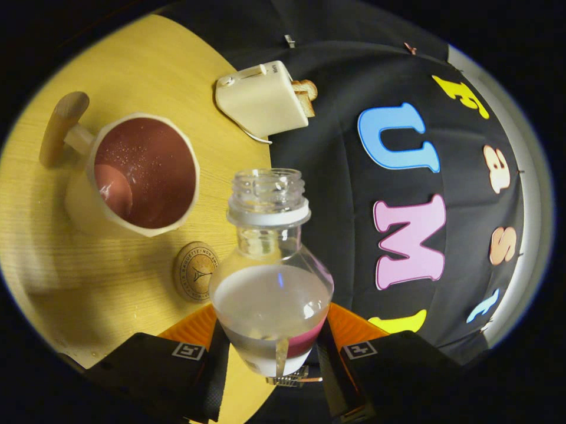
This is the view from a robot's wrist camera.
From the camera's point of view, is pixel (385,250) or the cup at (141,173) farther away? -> Probably pixel (385,250).
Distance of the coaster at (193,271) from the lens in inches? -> Close to 8.6in.
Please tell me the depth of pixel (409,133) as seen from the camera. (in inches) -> Depth: 21.2in.
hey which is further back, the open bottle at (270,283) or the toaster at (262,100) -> It's the toaster.
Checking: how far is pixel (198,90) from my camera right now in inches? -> 10.8in or so.
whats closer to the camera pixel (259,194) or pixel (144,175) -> It's pixel (259,194).
